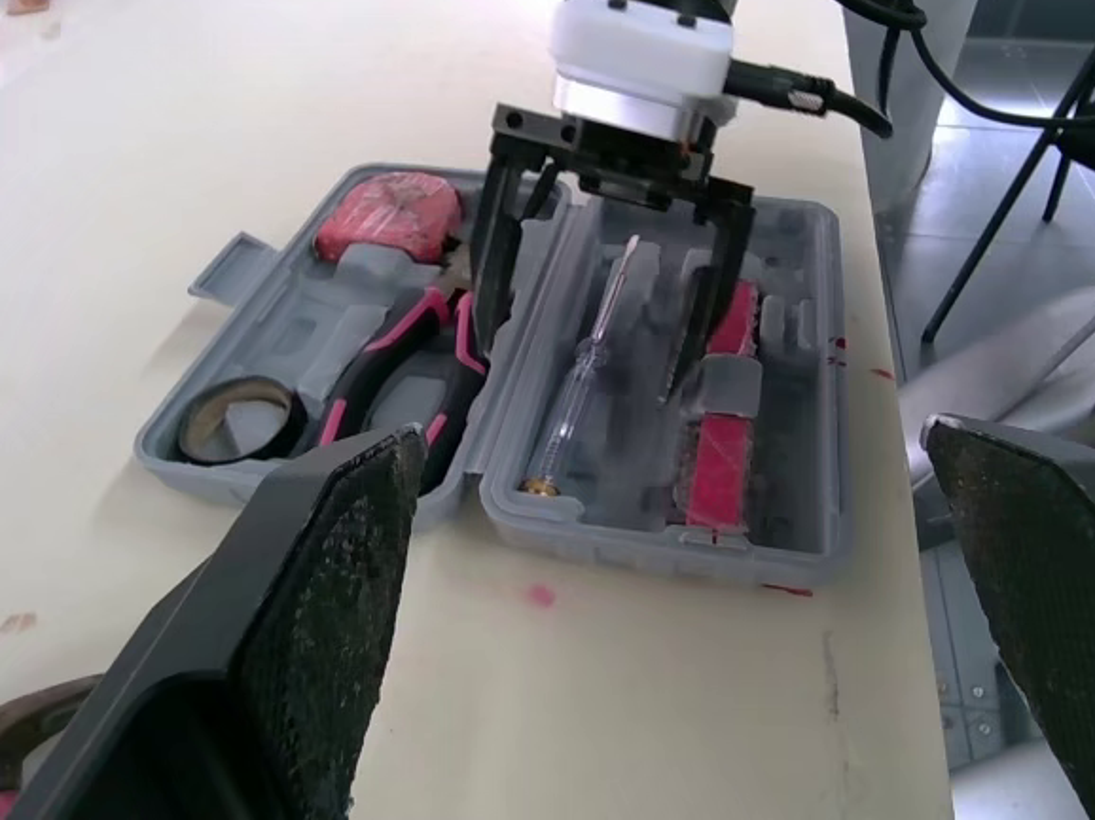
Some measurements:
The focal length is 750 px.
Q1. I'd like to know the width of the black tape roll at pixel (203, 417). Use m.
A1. About 0.043 m.

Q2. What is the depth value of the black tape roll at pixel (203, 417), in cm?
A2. I'd estimate 26.0 cm.

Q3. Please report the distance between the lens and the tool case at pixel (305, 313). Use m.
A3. About 0.305 m.

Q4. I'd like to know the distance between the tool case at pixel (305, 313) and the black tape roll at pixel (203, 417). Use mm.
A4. They're about 62 mm apart.

